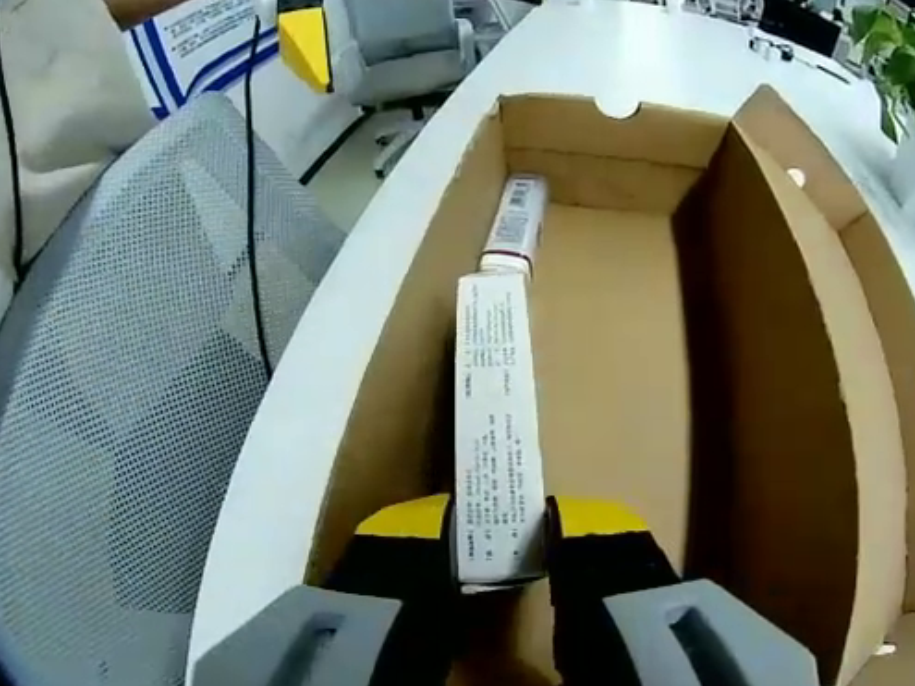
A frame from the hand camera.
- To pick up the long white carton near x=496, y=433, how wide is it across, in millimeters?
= 27
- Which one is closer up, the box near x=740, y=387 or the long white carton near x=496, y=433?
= long white carton
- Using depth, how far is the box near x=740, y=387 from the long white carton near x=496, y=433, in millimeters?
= 123
